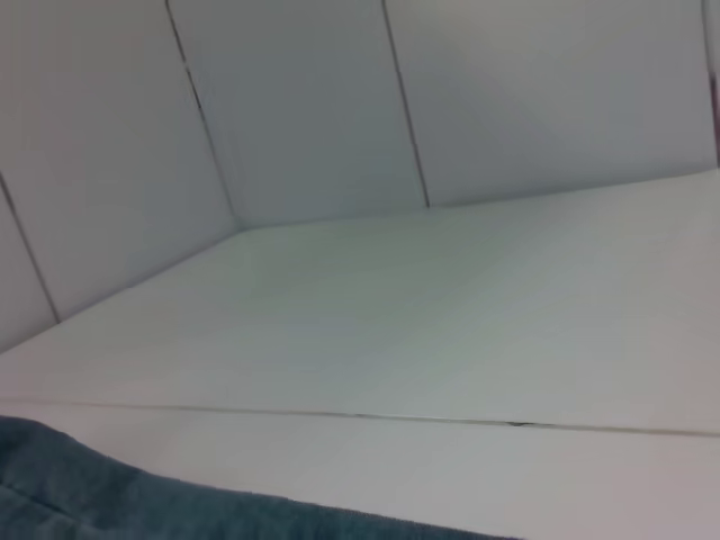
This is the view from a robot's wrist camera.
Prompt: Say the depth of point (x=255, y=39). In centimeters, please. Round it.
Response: approx. 99 cm

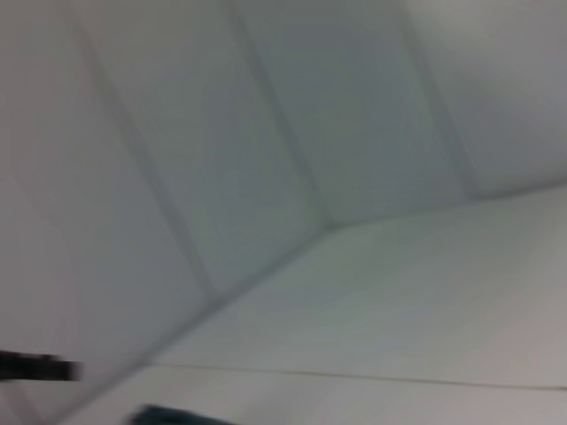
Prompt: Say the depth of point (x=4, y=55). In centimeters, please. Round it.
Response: approx. 81 cm

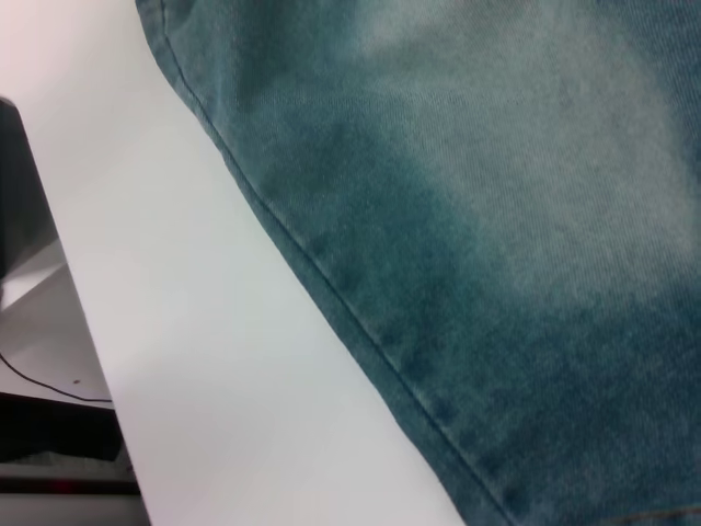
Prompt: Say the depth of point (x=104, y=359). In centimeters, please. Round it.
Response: approx. 31 cm

